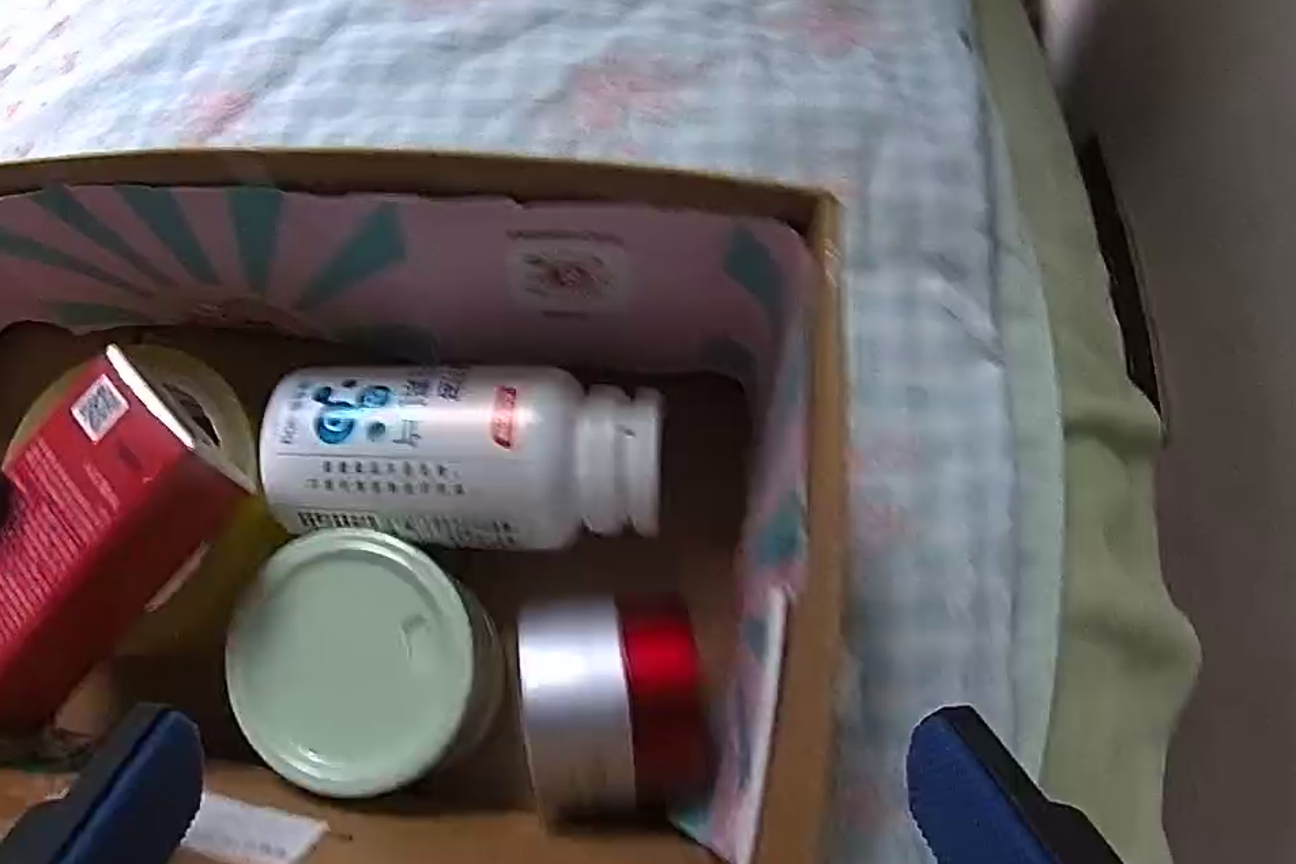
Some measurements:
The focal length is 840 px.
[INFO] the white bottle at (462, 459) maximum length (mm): 105
